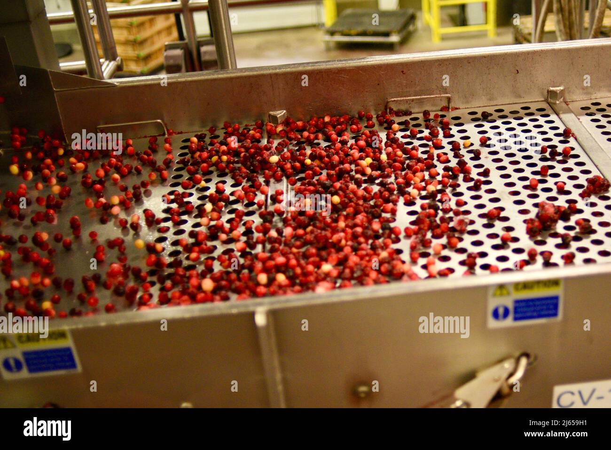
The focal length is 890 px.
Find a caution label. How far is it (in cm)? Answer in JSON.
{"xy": [525, 303], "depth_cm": 114.7}
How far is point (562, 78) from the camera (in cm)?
169.3
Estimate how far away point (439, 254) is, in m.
1.35
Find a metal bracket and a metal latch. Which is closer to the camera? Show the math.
Metal bracket: pixel (419, 103), depth ≈ 172.5 cm
Metal latch: pixel (487, 385), depth ≈ 118.7 cm
Comparison: 118.7 < 172.5
Closer to the camera: metal latch
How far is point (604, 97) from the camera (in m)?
1.70
